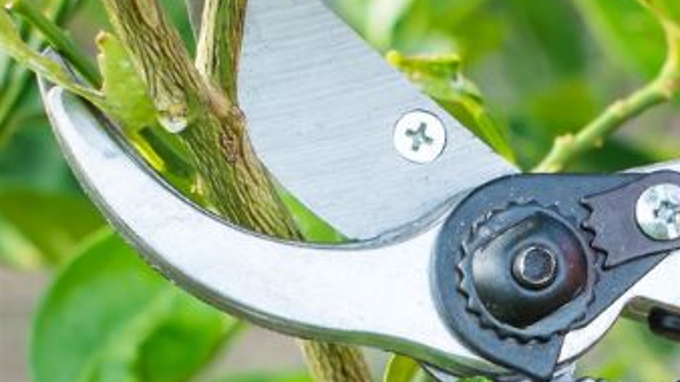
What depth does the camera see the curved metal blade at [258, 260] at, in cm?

38cm

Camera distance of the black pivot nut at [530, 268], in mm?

406mm

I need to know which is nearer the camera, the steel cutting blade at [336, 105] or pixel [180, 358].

the steel cutting blade at [336, 105]

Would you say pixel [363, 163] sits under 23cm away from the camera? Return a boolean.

false

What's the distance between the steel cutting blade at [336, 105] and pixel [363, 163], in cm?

1cm

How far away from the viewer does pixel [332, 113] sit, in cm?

41cm

